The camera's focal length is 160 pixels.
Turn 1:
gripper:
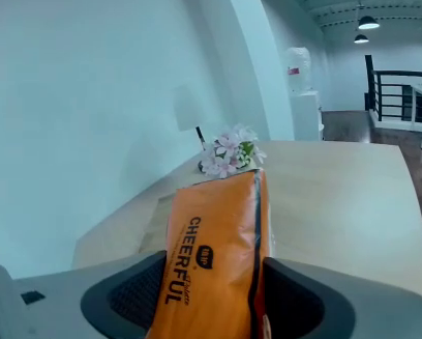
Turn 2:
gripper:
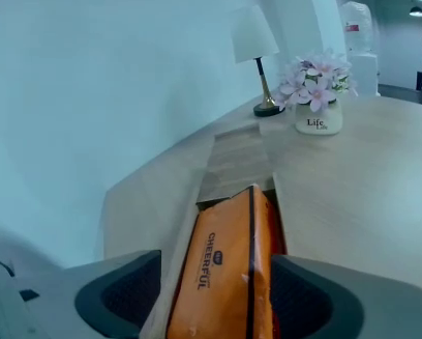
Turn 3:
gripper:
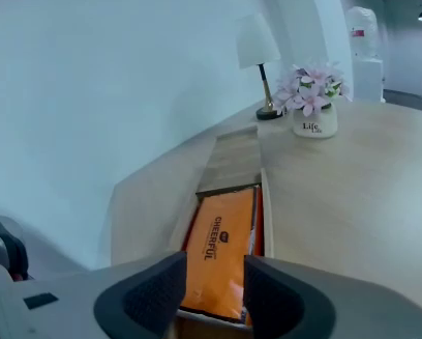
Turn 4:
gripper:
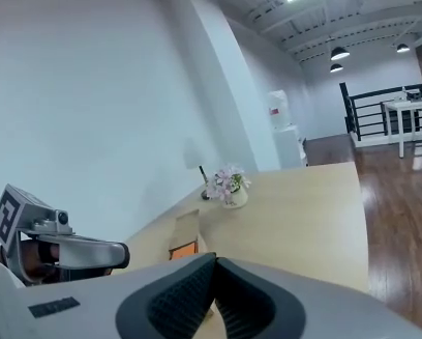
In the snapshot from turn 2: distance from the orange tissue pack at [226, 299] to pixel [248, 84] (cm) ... 90.5
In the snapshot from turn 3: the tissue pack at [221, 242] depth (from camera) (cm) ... 15.3
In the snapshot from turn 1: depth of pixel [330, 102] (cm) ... 333.3
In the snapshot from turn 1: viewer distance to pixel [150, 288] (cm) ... 7.9
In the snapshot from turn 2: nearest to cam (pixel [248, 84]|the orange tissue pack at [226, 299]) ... orange tissue pack at [226, 299]
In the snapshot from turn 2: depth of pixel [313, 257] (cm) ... 15.8
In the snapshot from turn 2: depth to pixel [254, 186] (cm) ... 17.1
